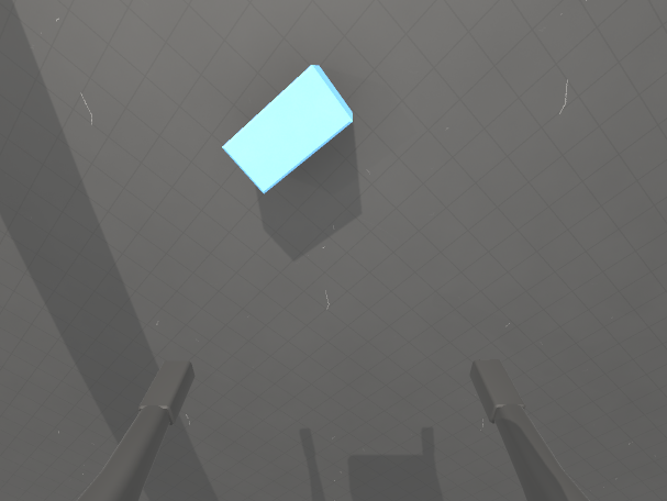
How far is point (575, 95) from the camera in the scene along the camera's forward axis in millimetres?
201

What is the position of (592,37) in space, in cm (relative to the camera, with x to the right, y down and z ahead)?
(13.9, -11.4, 18.8)

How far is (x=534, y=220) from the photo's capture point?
0.776ft

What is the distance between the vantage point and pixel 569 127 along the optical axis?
0.21 meters

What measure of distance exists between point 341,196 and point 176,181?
110 mm

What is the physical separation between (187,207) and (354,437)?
269mm

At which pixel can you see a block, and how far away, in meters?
(289, 129), 0.172 meters

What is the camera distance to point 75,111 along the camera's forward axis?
0.22 m

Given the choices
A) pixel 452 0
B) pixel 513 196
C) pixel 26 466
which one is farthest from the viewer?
pixel 26 466

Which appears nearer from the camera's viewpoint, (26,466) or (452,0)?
(452,0)

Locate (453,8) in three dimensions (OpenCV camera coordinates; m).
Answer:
(0.063, -0.127, 0.185)

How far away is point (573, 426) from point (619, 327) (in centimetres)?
11.7

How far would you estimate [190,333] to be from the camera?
0.965 ft

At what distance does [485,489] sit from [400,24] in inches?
17.43

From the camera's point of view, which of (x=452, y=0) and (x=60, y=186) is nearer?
(x=452, y=0)

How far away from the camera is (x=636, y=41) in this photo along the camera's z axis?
18.8 centimetres

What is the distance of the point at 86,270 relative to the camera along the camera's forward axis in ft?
0.89

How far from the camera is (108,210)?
0.25m
